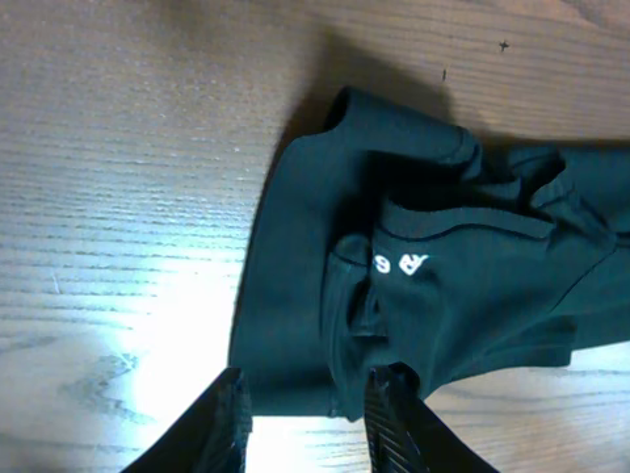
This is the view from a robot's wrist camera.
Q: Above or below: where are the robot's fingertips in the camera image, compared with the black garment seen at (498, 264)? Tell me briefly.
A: In the camera image, the robot's fingertips are below the black garment seen at (498, 264).
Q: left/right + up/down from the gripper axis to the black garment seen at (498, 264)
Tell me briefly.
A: Move 4.1 in to the right and 1.7 in down.
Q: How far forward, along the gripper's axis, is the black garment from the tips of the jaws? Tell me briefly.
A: 5.1 in ahead.
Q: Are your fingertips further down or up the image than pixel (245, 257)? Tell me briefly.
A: In the image, the fingertips appear further down.
